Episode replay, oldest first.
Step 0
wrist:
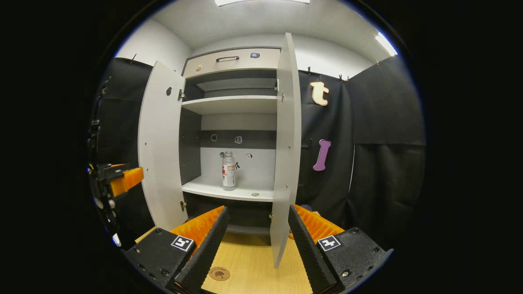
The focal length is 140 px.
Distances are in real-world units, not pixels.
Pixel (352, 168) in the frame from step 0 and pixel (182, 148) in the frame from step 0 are 53.3 inches apart.
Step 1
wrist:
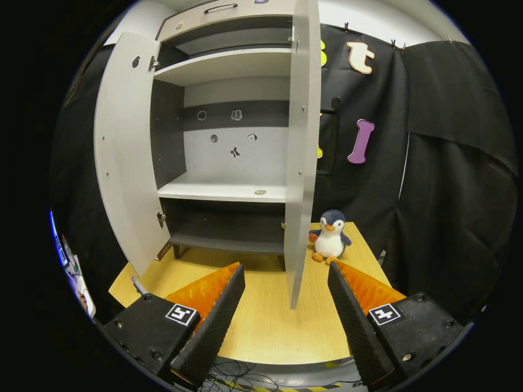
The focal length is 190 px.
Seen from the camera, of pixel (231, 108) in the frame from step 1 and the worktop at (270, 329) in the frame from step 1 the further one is pixel (231, 108) in the frame from step 1.
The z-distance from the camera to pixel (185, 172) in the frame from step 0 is 24.2 inches.
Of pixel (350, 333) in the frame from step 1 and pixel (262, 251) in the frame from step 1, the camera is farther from pixel (262, 251) in the frame from step 1.
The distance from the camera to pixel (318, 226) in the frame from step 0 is 3.4 inches.
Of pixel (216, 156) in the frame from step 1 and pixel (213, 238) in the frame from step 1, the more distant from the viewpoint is pixel (216, 156) in the frame from step 1.
